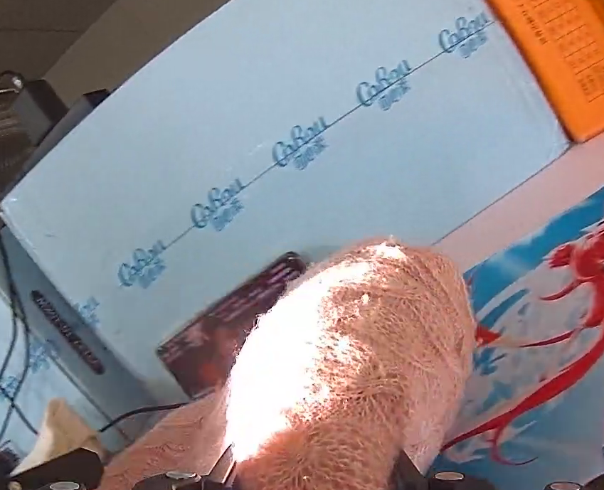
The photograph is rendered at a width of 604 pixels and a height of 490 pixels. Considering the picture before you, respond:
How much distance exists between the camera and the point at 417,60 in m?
0.424

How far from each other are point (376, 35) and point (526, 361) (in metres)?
0.298

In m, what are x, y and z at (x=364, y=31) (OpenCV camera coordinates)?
(0.051, -0.180, 0.419)

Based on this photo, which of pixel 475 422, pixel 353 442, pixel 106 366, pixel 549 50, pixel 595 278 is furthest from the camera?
pixel 106 366

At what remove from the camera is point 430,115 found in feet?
1.422

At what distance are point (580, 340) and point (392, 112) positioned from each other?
0.265 m

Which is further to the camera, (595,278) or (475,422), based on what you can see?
(595,278)

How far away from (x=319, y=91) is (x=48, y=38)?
13.010ft

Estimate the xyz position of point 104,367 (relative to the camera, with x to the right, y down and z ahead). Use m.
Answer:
(-0.217, 0.128, 0.541)

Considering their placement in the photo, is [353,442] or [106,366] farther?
[106,366]

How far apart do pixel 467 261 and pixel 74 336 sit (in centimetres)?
40.6

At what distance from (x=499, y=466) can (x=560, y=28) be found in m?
0.391

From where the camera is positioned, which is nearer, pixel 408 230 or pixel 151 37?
pixel 408 230

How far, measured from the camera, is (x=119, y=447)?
0.508 m

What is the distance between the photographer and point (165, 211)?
17.56 inches

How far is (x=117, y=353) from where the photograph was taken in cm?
47.4

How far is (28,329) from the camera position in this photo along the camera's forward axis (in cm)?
48.2

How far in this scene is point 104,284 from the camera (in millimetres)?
459

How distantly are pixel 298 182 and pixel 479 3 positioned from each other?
0.226m

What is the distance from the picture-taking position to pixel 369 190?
1.458ft

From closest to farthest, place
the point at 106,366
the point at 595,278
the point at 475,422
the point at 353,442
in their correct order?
the point at 353,442, the point at 475,422, the point at 595,278, the point at 106,366

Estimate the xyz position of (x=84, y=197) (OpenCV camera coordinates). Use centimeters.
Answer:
(-19.1, -4.6, 44.2)

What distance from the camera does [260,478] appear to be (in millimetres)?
106
